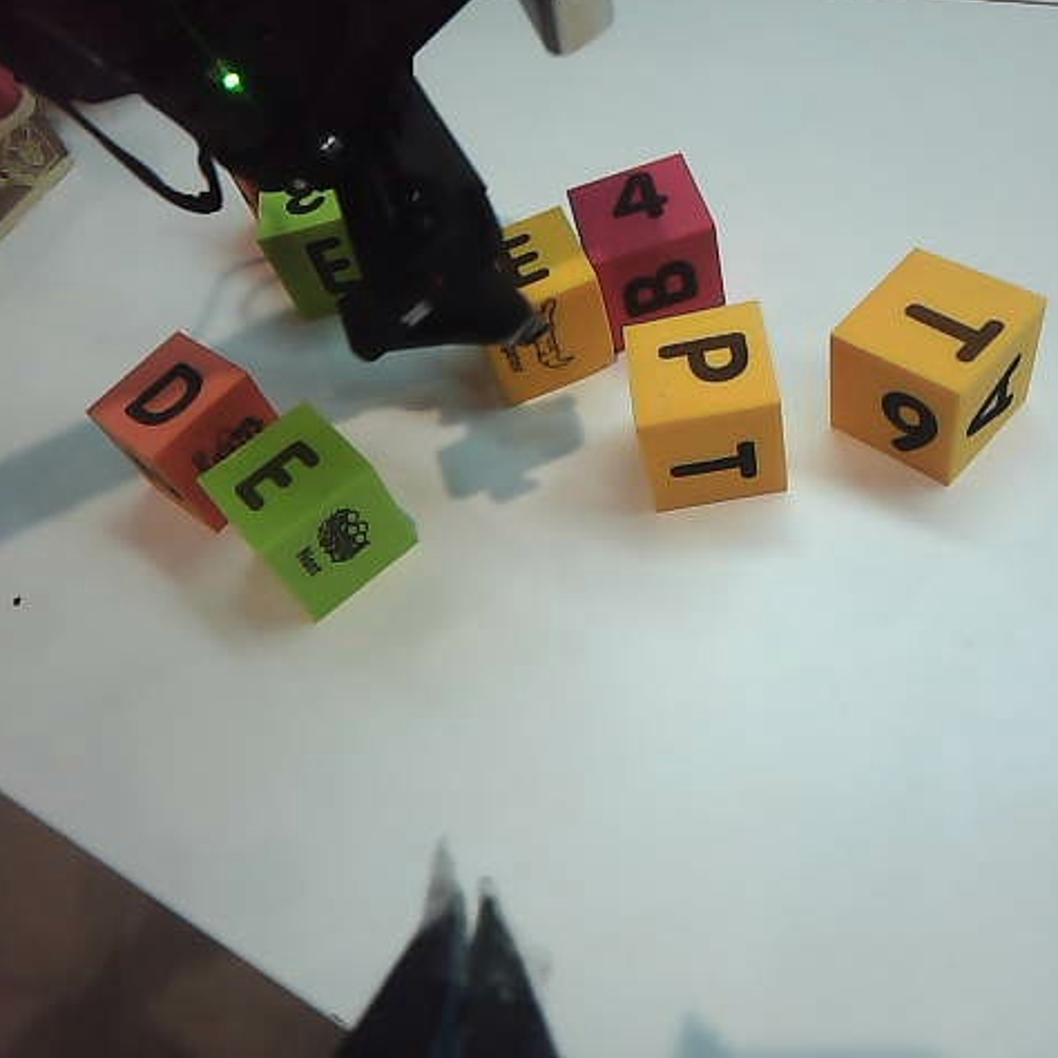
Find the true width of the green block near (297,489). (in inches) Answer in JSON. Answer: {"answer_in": 3}
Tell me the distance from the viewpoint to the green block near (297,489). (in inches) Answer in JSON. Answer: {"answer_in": 14}
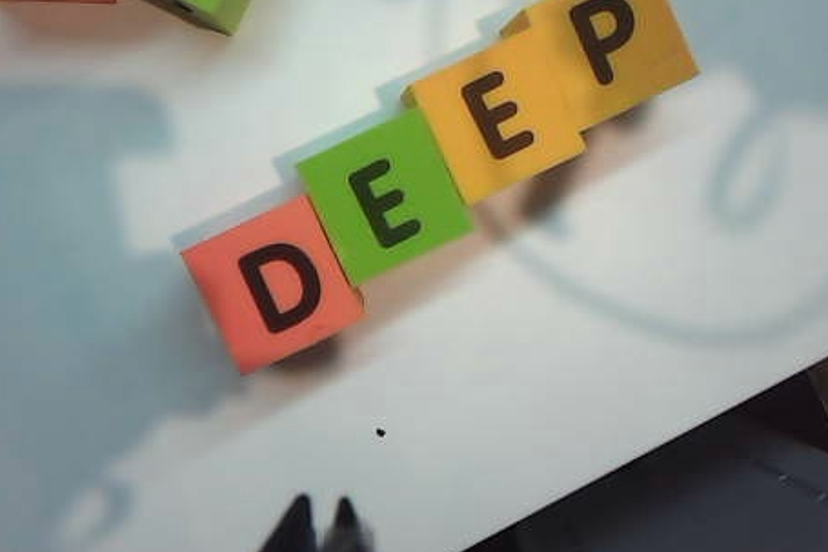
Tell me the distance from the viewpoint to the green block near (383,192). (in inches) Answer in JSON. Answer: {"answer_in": 12}
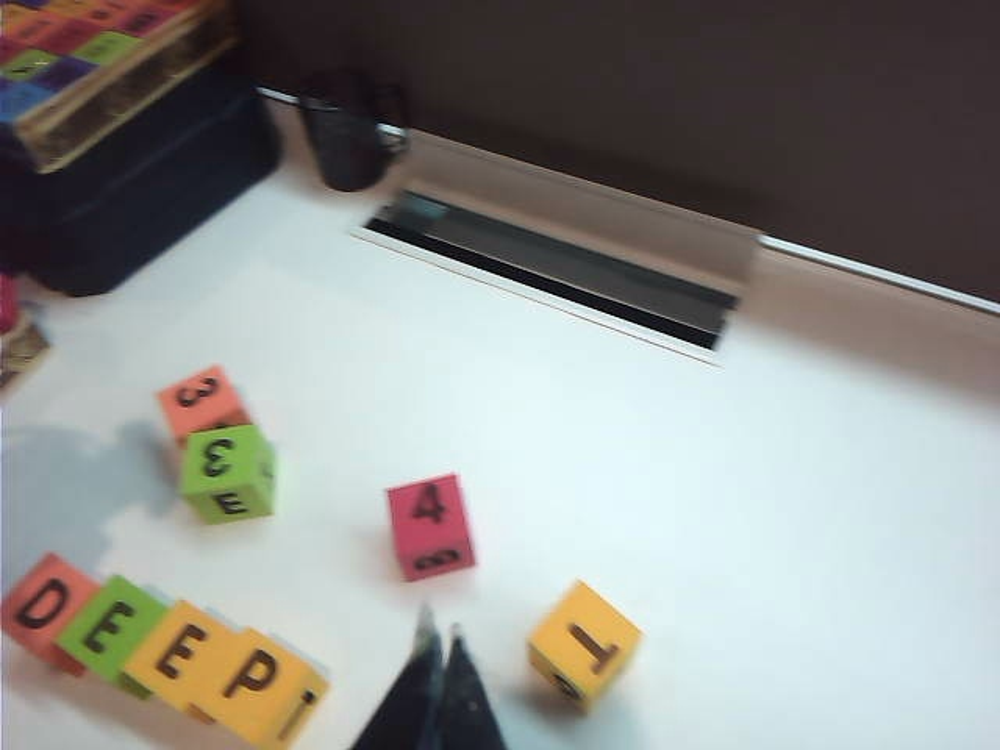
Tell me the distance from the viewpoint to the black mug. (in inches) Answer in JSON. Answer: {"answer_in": 27}
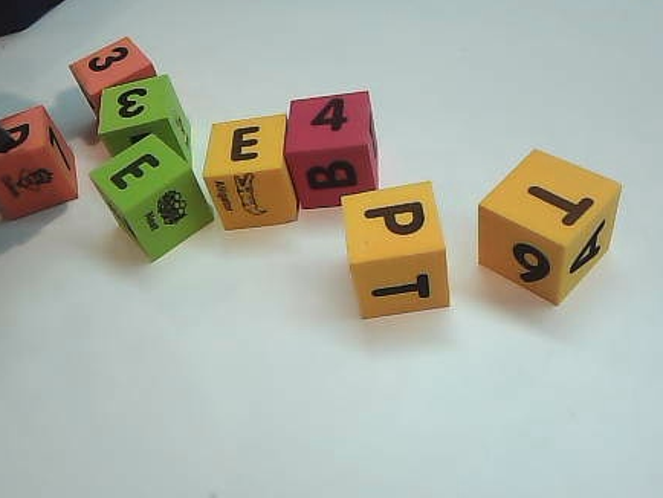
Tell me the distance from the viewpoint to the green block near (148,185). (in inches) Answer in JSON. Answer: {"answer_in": 17}
